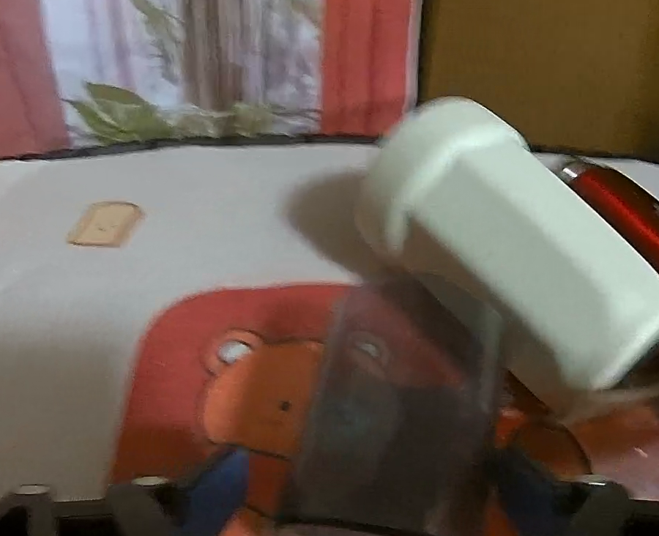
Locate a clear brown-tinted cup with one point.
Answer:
[393, 414]

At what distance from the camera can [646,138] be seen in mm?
445

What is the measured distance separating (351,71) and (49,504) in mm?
544

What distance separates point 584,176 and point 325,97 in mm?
367

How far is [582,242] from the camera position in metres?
0.19

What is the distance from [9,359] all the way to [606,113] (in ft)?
1.68

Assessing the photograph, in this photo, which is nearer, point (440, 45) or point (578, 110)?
point (578, 110)

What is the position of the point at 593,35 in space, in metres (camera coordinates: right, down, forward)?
(0.234, -0.219, 0.427)

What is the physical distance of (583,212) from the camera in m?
0.20

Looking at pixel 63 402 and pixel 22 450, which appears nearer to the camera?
pixel 22 450

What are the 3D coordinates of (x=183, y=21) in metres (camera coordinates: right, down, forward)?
(-0.146, -0.245, 0.491)

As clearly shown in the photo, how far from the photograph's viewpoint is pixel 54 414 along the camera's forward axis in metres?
0.21

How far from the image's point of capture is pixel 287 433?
210mm

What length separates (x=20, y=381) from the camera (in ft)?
0.74

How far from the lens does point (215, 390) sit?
0.23 meters

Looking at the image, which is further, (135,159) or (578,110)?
(578,110)

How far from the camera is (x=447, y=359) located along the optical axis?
15.1 cm

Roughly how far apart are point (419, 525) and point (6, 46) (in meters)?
0.58
